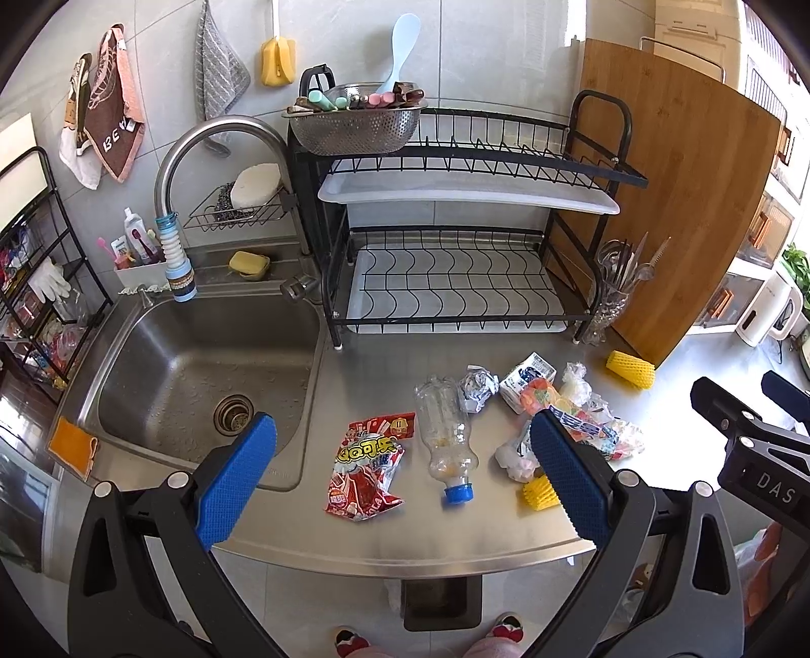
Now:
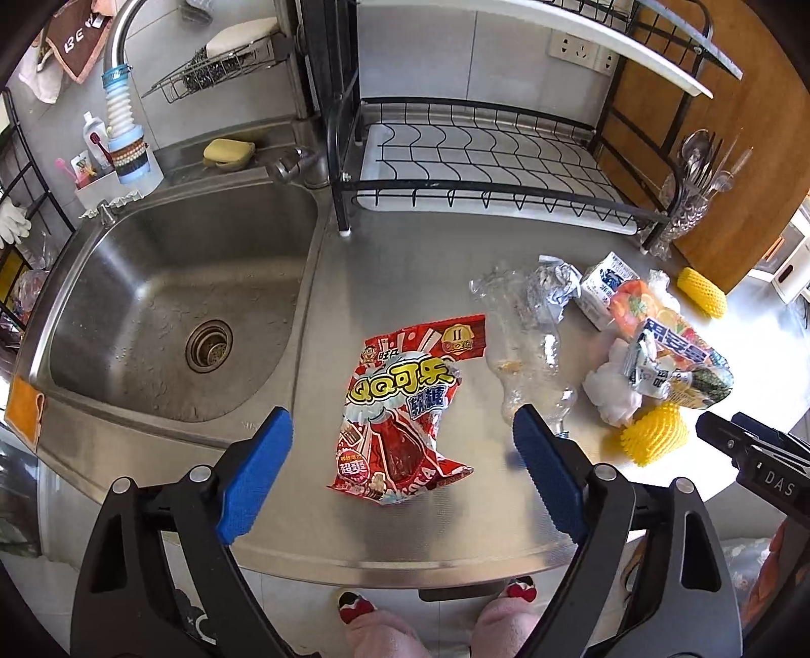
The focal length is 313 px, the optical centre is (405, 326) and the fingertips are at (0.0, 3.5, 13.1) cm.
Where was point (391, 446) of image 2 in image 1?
[360, 487]
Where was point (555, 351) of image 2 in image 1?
[464, 434]
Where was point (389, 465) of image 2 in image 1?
[359, 498]
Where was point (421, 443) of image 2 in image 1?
[376, 485]
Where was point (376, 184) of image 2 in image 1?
[355, 322]
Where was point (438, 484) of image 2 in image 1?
[385, 509]
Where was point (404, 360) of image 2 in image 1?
[369, 438]
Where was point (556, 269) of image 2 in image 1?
[476, 376]
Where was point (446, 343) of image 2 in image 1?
[393, 429]
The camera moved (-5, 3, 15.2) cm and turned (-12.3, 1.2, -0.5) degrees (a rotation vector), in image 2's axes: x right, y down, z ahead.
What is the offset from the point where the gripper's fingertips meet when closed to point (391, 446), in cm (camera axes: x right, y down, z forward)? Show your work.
Match in image 1: (360, 487)
Lens distortion: too large to triangulate
Depth by eye ~ 19.9 cm
Right of the camera ~ -0.9 cm
Down from the camera ~ 8.0 cm
From the fingertips = (right, down, depth) - fingertips = (-0.9, 8.0, 19.9) - (0.0, 3.5, 13.1) = (-0.9, 4.5, 6.8) cm
If I closed now, would that point be between the fingertips? no
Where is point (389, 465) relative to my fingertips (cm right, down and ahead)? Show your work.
Match in image 1: (359, 498)
Lens distortion: too large to triangulate
Depth by eye ~ 19.7 cm
Right of the camera ~ -1.1 cm
Down from the camera ~ 9.5 cm
From the fingertips = (right, down, depth) - fingertips = (-1.1, 9.5, 19.7) - (0.0, 3.5, 13.1) = (-1.1, 6.0, 6.6) cm
If I closed now, would that point be between the fingertips? no
